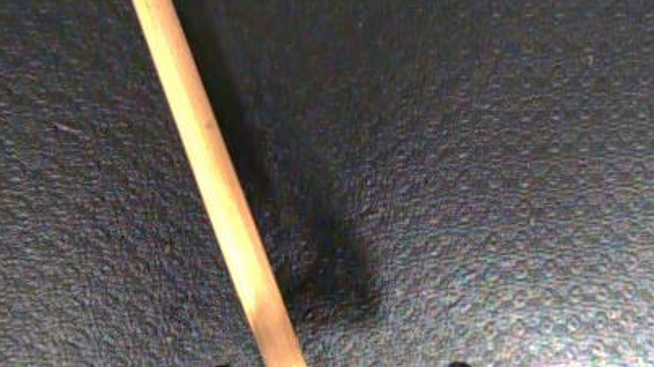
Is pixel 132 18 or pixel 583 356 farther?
pixel 583 356

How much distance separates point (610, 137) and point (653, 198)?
0.018 meters

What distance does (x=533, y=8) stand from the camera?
10.5cm

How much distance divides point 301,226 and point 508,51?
0.179 ft

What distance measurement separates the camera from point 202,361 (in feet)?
0.355

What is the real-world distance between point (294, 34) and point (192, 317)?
0.059 m

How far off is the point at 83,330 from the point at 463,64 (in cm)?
9.2

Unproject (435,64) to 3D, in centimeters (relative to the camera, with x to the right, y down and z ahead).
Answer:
(2.2, -2.3, 10.4)

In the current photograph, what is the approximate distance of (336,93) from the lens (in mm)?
103

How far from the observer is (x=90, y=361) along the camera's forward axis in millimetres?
106

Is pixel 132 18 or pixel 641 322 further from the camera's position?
pixel 641 322

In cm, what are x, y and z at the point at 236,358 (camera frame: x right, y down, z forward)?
(-1.9, 3.6, 10.9)

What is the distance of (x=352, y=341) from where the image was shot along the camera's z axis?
11.1 centimetres

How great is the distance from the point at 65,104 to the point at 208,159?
1.08 inches

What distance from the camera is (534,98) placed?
0.107 meters

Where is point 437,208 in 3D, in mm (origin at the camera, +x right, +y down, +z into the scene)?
(23, 5, 109)

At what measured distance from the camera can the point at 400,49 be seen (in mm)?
103

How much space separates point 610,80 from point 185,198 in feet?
0.296

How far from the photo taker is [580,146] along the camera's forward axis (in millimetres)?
110

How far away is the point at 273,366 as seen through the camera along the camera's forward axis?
107mm
